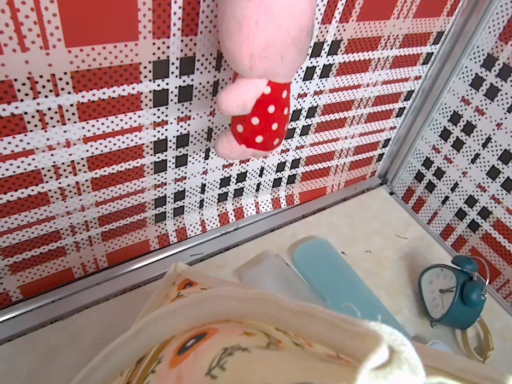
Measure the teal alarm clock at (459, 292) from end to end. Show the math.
Actual size ≈ 9.0 cm
Edges: (425, 306), (485, 282)
Size in the image = √((485 - 425)² + (306 - 282)²) = 65 px
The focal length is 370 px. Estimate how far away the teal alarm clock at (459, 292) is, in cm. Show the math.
Distance = focal length · actual size / size in the image = 370 · 9.0 / 65 = 51.2 cm
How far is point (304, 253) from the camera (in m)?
0.602
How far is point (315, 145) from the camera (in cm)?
65.6
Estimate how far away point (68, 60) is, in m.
0.337
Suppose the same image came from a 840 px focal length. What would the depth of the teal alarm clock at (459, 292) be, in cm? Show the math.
Distance = focal length · actual size / size in the image = 840 · 9.0 / 65 = 116.3 cm
